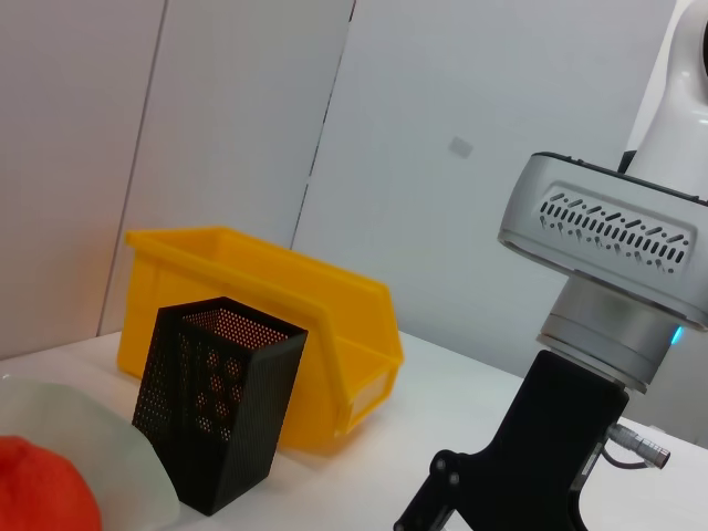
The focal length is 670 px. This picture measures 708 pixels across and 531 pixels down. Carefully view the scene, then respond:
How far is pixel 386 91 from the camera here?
94.9 cm

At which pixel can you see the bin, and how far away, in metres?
[333,333], 0.488 metres

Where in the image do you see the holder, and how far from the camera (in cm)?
(216, 404), 40.0 cm

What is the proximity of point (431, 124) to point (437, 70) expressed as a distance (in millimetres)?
73

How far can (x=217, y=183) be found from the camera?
2.447ft

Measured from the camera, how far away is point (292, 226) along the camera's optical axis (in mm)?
997

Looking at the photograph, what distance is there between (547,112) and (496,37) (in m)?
0.121

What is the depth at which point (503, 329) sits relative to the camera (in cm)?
94.5

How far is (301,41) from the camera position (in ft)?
2.714

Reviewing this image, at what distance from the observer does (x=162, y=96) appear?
0.606m

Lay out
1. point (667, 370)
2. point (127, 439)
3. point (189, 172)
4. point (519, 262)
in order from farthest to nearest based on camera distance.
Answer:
point (667, 370)
point (519, 262)
point (189, 172)
point (127, 439)

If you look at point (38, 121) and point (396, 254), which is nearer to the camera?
point (38, 121)

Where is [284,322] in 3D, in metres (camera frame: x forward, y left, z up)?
(0.460, 0.042, -0.037)

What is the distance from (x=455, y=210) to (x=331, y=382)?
1.677 feet

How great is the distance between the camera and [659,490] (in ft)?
2.094

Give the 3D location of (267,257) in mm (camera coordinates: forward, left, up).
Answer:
(637, 76, 10)

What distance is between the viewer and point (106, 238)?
599 millimetres

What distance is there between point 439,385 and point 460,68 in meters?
0.438

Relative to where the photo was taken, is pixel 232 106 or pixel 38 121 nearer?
pixel 38 121
